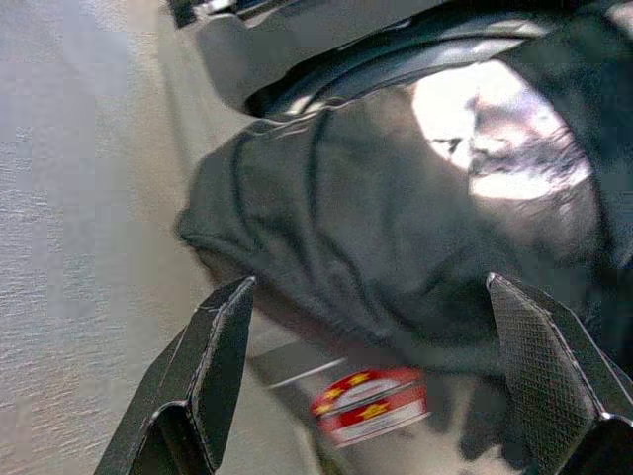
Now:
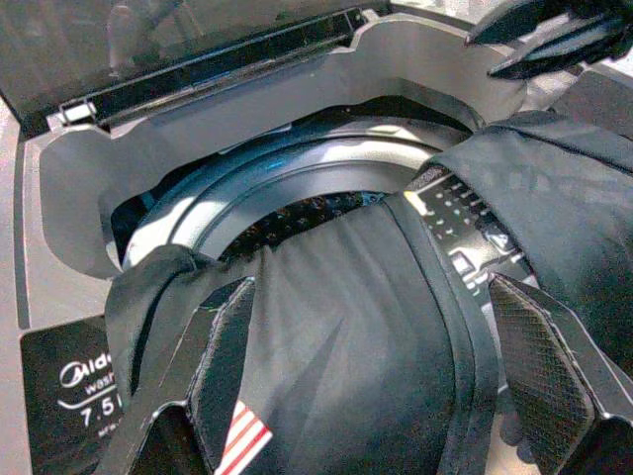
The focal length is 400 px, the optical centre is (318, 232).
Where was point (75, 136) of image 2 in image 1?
[219, 23]
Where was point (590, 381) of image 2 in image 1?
on the gripper
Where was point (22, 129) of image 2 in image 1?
[176, 18]
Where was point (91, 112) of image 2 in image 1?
[231, 2]
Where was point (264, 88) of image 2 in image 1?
out of view
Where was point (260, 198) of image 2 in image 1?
hidden
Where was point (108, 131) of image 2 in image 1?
[245, 20]
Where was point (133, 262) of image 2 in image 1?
hidden
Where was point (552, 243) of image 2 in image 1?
out of view
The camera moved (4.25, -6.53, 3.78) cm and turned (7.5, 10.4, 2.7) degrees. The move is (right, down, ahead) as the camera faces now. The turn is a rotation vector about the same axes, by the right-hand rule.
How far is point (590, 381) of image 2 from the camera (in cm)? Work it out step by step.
Same point in image 1: it moves with the camera, so can't triangulate
Estimated depth ≈ 6.6 cm
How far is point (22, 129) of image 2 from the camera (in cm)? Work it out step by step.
Same point in image 1: (176, 18)
Lens distortion: small
Corrected for the turn = (176, 18) rotated by (-7.5, -10.4, -2.7) degrees = (90, 75)
Parallax in x = 90 − 22 = 68 px
Pixels from centre = 90 − 318 = -228 px
Depth = (focal length × move right − pixels from centre × move ahead) / parallax = (400 × 4.25 − (-228) × 3.78) / 68 = (1700 − (-861.84)) / 68 = 2561.84 / 68 = 37.7 cm
